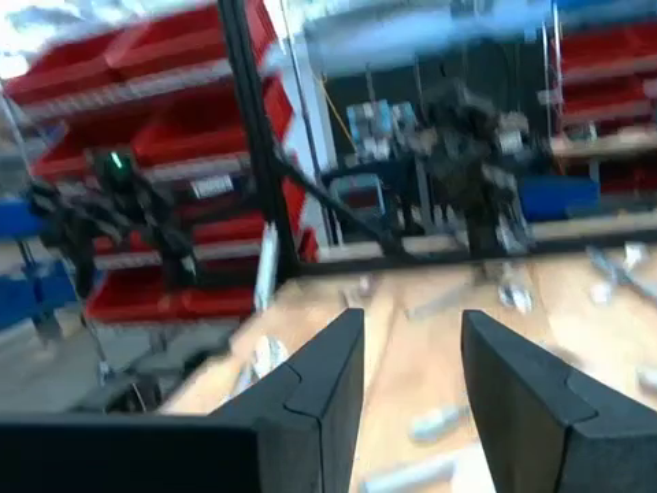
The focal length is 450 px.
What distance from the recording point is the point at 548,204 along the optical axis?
2.646 m

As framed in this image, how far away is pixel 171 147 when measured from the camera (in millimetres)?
1645

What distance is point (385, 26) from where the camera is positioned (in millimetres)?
4334

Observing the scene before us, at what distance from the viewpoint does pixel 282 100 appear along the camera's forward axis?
1940mm

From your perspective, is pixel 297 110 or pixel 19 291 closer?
pixel 297 110

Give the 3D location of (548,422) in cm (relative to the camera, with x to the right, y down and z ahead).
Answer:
(3.2, 2.6, 6.1)

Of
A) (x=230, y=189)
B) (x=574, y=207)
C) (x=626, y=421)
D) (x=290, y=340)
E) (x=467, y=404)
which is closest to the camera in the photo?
(x=626, y=421)

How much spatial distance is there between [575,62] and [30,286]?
14.553 feet

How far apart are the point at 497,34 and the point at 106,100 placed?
11.451 feet

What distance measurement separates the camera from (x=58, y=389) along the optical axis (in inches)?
107.16

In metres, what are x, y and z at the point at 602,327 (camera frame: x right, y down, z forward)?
(0.300, 0.089, 0.454)

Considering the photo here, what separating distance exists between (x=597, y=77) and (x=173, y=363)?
3.619 metres

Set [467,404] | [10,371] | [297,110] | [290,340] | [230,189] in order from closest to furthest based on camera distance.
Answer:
[467,404]
[290,340]
[230,189]
[297,110]
[10,371]

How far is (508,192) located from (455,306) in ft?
0.558

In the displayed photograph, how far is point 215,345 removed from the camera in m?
0.611

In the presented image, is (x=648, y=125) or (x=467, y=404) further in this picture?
(x=648, y=125)

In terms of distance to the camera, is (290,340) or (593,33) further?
(593,33)

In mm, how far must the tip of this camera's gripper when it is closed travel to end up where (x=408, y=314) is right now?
506

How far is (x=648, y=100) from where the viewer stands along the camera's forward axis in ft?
9.479

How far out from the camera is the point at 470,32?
159.12 inches

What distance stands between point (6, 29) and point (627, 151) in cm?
453.3

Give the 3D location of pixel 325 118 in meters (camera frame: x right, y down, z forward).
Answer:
(-0.025, -1.343, 4.699)

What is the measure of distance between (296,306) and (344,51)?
14.141 ft

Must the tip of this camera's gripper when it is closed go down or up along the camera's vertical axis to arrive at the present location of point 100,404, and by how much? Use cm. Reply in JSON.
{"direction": "down", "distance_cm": 12.7}

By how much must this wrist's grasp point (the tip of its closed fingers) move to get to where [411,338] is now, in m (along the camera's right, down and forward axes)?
(0.080, 0.094, 0.427)

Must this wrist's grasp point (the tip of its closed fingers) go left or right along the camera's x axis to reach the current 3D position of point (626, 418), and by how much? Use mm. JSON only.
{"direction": "right", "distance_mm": 18}

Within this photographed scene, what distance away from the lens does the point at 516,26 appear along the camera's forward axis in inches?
149.43
